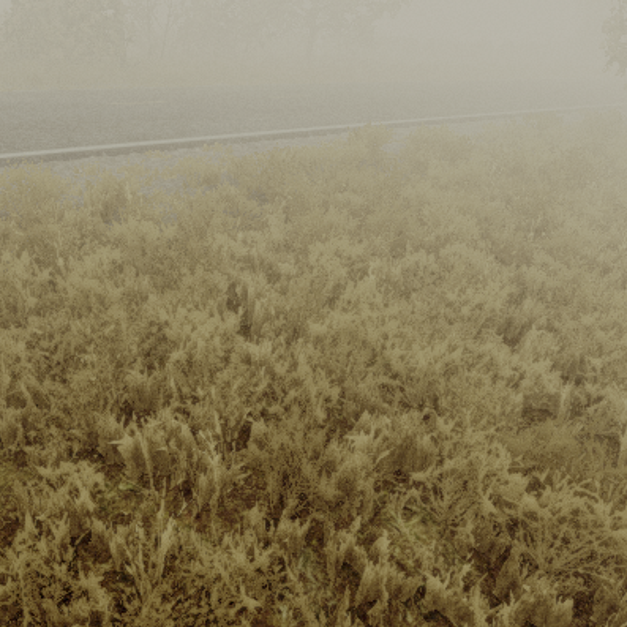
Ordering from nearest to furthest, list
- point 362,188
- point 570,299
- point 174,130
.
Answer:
point 570,299
point 362,188
point 174,130

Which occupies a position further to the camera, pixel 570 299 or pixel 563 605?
pixel 570 299

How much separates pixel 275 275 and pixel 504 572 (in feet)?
11.8

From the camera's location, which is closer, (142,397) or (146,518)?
(146,518)

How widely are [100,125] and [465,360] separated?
29.8 feet

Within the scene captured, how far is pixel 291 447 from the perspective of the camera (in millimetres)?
2833

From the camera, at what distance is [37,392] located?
3371 mm

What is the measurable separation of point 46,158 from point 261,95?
8.71 metres

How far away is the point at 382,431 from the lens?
3.36 meters

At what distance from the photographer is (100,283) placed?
420cm

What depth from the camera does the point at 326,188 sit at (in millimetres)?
7479

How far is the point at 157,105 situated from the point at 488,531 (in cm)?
1239

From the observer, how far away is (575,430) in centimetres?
374

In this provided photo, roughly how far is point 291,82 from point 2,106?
510 inches

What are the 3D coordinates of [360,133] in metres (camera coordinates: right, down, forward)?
(0.86, -3.50, 9.93)

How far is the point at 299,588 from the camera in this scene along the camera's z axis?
2.60 m

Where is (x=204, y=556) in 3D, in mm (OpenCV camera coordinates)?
(-506, 1104, 2282)

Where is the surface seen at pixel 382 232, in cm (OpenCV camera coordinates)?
(81, -99, 634)

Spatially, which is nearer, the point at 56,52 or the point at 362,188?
the point at 362,188

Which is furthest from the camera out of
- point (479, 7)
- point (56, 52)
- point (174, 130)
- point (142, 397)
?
point (479, 7)

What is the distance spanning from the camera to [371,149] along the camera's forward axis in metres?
10.0

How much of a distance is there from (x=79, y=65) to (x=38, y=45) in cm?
332

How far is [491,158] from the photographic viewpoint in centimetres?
1069
